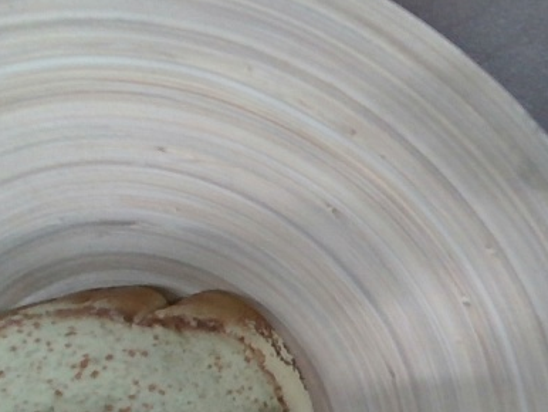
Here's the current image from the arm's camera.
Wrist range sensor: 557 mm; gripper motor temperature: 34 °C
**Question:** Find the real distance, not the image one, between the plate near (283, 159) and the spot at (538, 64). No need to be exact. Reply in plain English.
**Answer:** Looks like 0.08 m.

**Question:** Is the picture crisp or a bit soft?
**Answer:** The picture is a bit soft, with fine detail slightly blurred.

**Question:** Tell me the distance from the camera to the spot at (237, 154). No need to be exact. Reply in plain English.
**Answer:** Approximately 0.14 m.

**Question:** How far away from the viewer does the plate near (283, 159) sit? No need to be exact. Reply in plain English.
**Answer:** That's 0.14 m.

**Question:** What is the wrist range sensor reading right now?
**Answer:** 557 mm

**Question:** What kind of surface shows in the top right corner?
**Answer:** A plain dark grey surface

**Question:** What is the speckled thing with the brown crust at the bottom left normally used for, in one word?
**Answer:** Eating

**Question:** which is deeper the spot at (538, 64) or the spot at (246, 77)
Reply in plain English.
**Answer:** I'd go with the spot at (538, 64).

